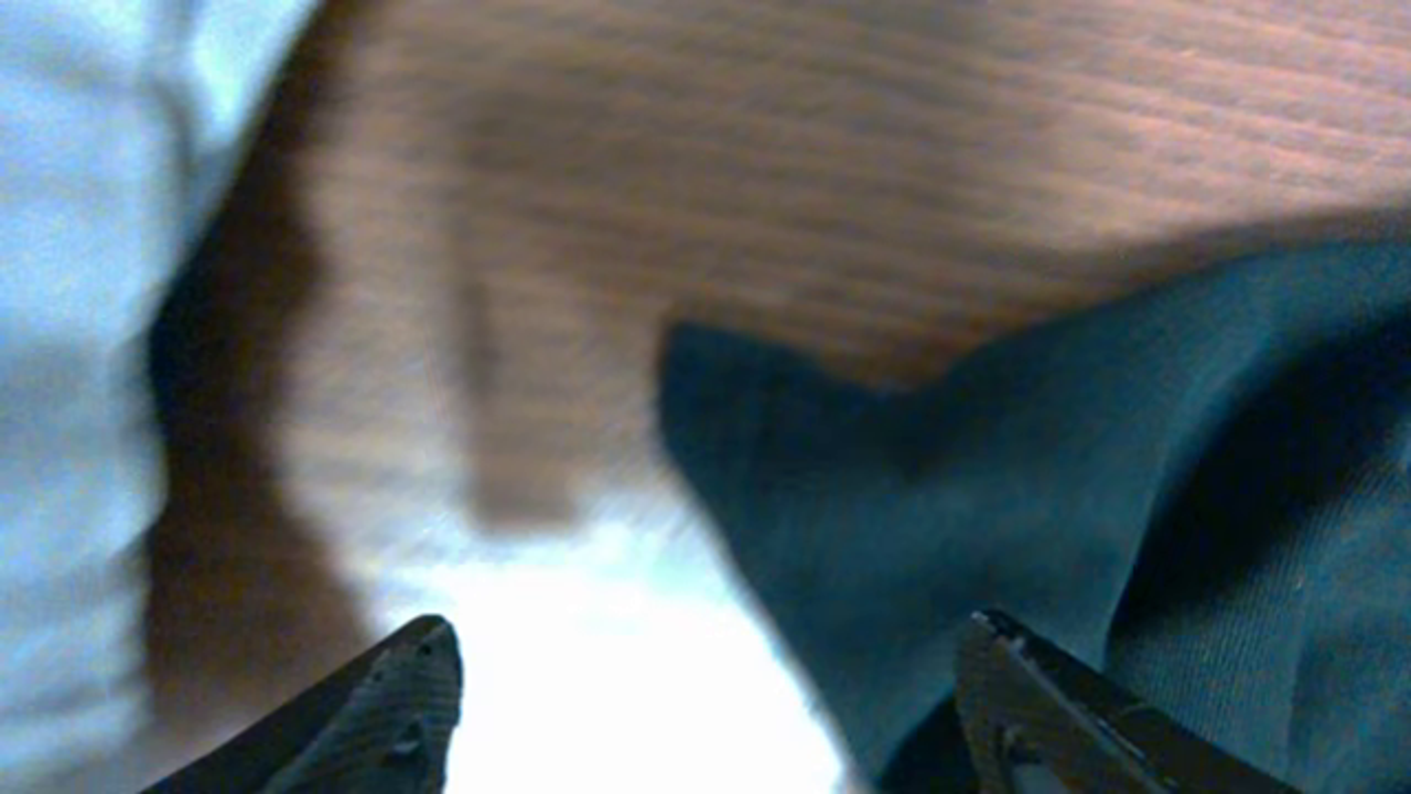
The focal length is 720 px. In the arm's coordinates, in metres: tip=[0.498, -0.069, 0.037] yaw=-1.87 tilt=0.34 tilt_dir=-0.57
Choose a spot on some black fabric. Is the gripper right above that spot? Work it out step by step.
Black fabric: pixel (1134, 486)
Where the gripper would land: (685, 543)
Offset right in the image ≈ 0.087 m
Offset up in the image ≈ 0.011 m
Image right, in the arm's axes = (cos(yaw), sin(yaw)) = (cos(-1.87), sin(-1.87)) = (-0.295, -0.956)
Image up, in the arm's axes = (-sin(yaw), cos(yaw)) = (0.956, -0.295)
Move = offset right × image right + offset up × image up = 0.087 × (-0.295, -0.956) + 0.011 × (0.956, -0.295) = (-0.015, -0.086) m
Goal = tip + move = (0.498, -0.069) + (-0.015, -0.086) = (0.483, -0.155) m
Distance to move = √((-0.015)² + (-0.086)²) = 0.087 m
Lined up (within 0.02 m)? 0.087 ≥ 0.02, so no
